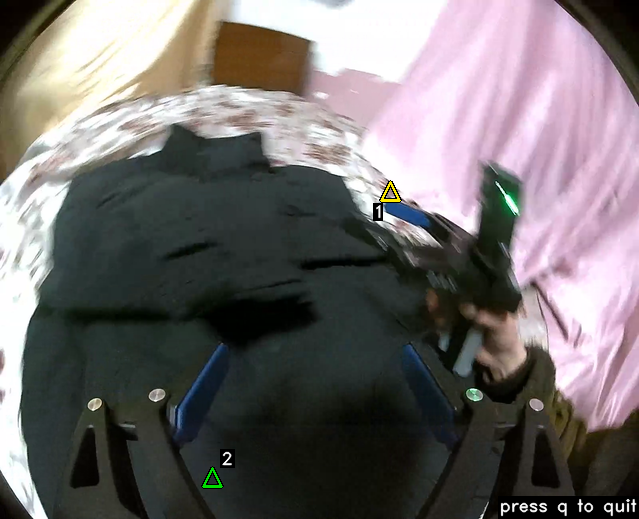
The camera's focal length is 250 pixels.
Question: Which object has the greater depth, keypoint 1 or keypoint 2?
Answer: keypoint 1

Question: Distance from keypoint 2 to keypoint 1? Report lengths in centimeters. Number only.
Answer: 72.1

